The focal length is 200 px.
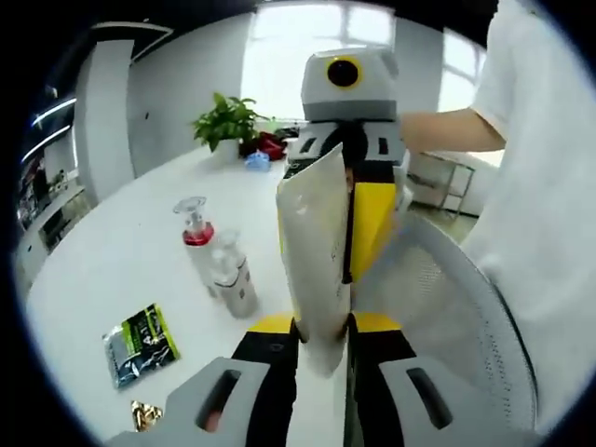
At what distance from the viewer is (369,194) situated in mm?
90

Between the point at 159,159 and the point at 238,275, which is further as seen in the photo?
the point at 159,159

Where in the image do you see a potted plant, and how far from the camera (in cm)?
(228,121), 78.7 cm

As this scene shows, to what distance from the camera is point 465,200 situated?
2.117m

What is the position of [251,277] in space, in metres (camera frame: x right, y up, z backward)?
(-0.113, -0.085, -0.325)

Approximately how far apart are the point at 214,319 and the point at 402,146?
0.314 meters

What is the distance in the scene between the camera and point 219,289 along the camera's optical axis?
0.210m

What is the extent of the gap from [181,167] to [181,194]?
472 mm

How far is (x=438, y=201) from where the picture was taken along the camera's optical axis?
2.183m

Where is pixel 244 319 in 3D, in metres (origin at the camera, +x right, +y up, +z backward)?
(-0.106, -0.133, -0.256)

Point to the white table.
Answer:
[112, 270]

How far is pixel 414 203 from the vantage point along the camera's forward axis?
87.32 inches

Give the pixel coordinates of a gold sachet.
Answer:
(144,414)

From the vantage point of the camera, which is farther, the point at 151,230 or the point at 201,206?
the point at 151,230

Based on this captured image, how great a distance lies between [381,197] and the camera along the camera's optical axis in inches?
3.46

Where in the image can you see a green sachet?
(141, 344)

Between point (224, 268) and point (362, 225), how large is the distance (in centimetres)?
17.3

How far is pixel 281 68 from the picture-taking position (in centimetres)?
164.1

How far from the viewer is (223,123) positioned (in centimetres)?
77.7

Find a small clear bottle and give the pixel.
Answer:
[233,280]

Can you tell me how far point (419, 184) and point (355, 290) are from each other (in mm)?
2199

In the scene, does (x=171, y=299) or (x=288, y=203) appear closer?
(x=288, y=203)

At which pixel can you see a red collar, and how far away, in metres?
[195,234], 0.203 metres
